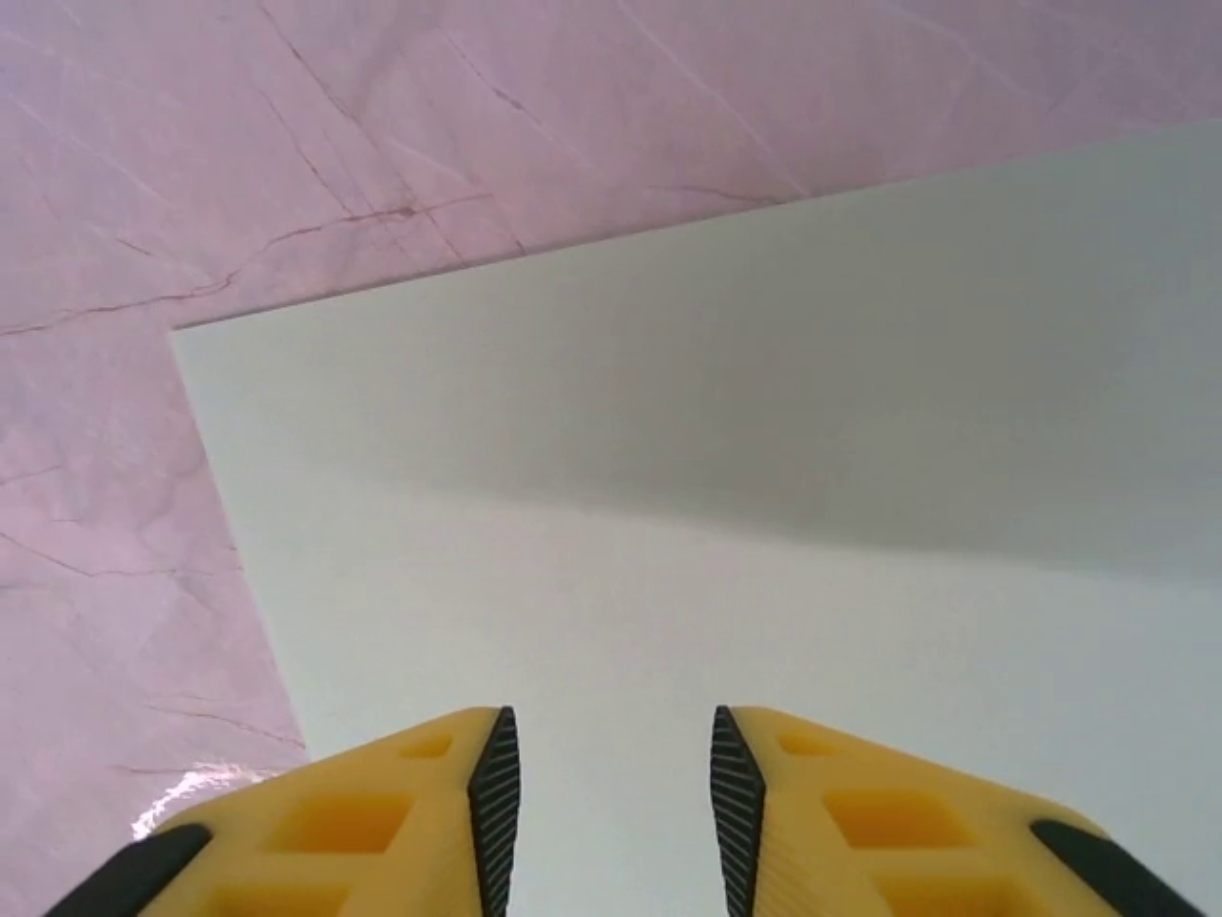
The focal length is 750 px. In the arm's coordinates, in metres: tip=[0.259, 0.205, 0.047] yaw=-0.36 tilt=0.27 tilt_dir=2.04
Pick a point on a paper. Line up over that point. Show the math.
Paper: pixel (863, 463)
Where the gripper would land: (657, 601)
Error right in the image ≈ 0.032 m
Error up in the image ≈ 0.026 m
Image right, in the arm's axes = (cos(yaw), sin(yaw)) = (cos(-0.36), sin(-0.36)) = (0.936, -0.352)
Image up, in the arm's axes = (-sin(yaw), cos(yaw)) = (0.352, 0.936)
Move = error right * image right + error up * image up = 0.032 * (0.936, -0.352) + 0.026 * (0.352, 0.936) = (0.039, 0.013) m
Goal = tip + move = (0.259, 0.205) + (0.039, 0.013) = (0.298, 0.218) m
Length of the move = sqrt(0.039^2 + 0.013^2) = 0.041 m
Lined up before moving (within 0.02 m)? 0.041 >= 0.02, so no
